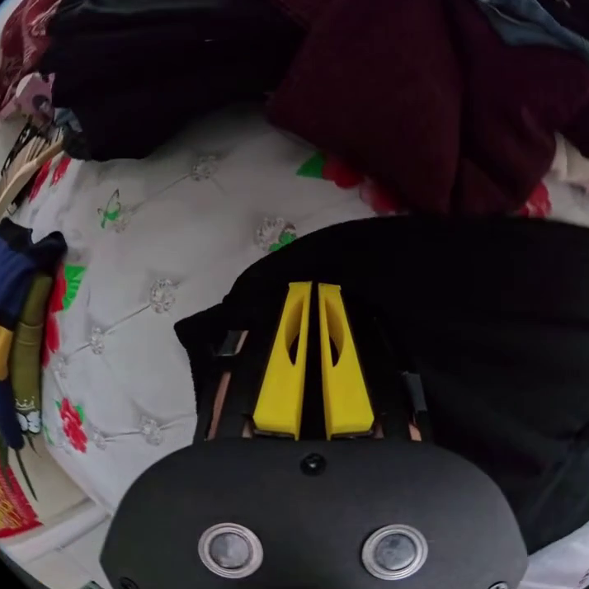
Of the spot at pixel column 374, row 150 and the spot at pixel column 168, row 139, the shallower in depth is the spot at pixel column 374, row 150.
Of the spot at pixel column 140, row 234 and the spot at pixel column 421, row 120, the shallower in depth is the spot at pixel column 421, row 120.
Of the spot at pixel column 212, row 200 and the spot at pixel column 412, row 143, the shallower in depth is the spot at pixel column 412, row 143.
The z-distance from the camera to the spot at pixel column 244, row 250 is 24.3 centimetres.
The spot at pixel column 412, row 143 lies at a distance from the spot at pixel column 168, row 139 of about 34.8 centimetres.
